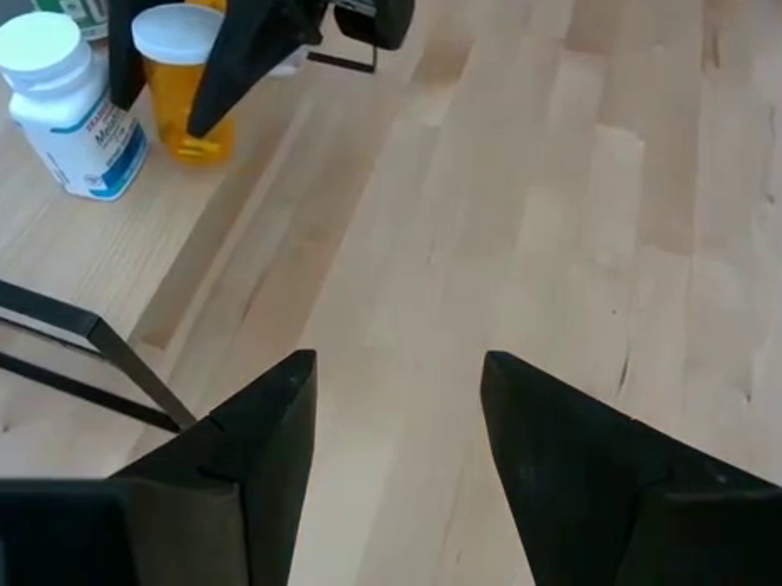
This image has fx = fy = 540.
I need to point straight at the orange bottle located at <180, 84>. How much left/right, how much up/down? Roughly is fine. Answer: Left 9 cm / up 6 cm.
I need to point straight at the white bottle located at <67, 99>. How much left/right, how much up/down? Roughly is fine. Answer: Left 14 cm / up 5 cm.
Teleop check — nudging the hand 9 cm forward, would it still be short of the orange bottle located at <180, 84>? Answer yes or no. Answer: Yes.
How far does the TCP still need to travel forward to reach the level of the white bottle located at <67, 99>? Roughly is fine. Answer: 17 cm.
